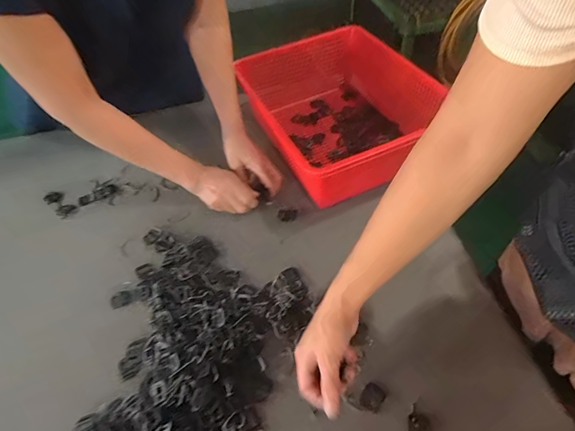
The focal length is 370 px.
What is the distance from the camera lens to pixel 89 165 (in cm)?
79.9

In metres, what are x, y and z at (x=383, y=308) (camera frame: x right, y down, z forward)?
(0.139, 0.135, 0.534)

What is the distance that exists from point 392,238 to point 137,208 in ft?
1.641

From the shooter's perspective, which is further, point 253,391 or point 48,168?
point 48,168

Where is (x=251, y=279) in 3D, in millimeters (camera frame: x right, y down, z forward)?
(-57, 101, 577)

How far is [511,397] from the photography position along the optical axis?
44.5 centimetres

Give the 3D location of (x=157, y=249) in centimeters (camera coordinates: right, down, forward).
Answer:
(-22.0, 5.8, 62.0)

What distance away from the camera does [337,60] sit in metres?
0.839

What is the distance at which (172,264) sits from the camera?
1.971 ft

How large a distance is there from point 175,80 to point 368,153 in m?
0.470

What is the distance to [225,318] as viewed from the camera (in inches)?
20.62

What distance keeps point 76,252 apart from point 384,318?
0.522 m

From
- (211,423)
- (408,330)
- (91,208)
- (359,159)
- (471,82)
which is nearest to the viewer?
(471,82)

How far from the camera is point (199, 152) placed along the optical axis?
3.202 feet

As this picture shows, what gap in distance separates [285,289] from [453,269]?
25.8cm

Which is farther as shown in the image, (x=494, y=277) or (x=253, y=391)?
(x=494, y=277)

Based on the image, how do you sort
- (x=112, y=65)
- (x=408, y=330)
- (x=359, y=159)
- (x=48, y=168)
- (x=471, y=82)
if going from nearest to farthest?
(x=471, y=82) → (x=408, y=330) → (x=359, y=159) → (x=112, y=65) → (x=48, y=168)

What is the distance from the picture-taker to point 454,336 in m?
0.493

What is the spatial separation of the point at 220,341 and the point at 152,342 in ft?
0.317

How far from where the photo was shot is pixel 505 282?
0.548 meters

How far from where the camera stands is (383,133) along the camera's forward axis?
76.9 cm

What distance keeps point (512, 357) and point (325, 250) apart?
28.9 centimetres

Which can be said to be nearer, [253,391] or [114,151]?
[253,391]
